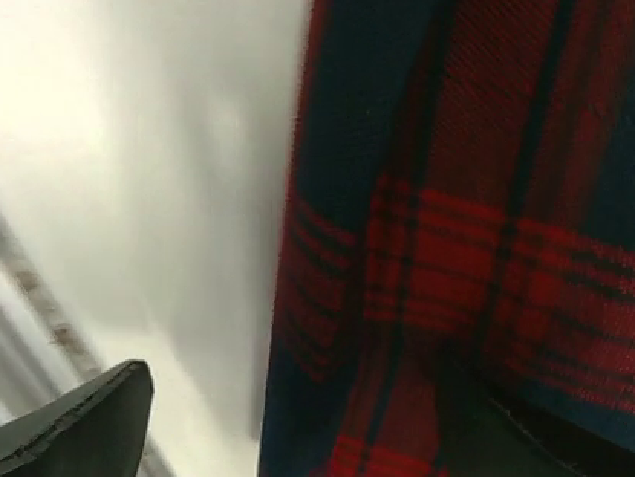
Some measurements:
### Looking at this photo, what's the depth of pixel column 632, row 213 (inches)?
Pixel column 632, row 213 sits about 4.3 in away.

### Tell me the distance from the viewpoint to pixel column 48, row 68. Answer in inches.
About 4.7 in from the camera.

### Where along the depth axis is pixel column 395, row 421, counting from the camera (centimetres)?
Its depth is about 14.9 cm.

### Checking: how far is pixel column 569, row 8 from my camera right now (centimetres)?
Depth: 10.0 cm.

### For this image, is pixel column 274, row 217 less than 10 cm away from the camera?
no

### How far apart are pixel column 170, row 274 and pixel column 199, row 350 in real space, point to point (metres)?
About 0.024 m, straight-line.

